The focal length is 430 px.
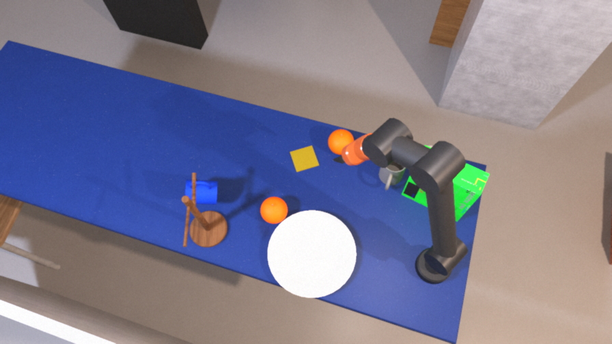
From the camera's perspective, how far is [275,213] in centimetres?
119.0

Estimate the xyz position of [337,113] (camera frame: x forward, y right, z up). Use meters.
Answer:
(2.512, 0.185, 0.340)

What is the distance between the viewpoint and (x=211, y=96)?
4.733ft

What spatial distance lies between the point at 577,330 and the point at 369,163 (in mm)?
1446

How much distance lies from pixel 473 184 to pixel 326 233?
416 millimetres

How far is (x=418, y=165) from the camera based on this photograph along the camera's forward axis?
2.582 feet

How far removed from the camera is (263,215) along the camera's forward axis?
3.940ft

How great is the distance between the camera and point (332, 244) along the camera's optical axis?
121.1 cm

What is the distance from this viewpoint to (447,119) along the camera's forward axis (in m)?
2.472

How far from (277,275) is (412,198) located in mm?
445

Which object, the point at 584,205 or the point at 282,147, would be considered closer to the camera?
the point at 282,147

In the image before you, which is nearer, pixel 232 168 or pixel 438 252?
pixel 438 252

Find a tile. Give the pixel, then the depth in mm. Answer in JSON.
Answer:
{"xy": [304, 158], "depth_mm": 1328}

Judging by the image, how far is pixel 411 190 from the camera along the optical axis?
1.217m

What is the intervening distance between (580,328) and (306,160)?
5.262 feet

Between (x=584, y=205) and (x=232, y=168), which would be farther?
(x=584, y=205)

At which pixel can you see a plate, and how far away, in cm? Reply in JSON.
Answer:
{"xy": [311, 254], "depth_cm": 120.0}

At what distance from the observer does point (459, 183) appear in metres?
1.064

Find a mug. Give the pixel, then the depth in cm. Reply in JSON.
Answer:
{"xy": [203, 191], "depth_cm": 118.8}

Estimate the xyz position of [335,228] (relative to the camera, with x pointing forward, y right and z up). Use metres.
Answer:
(1.220, 0.082, -0.161)
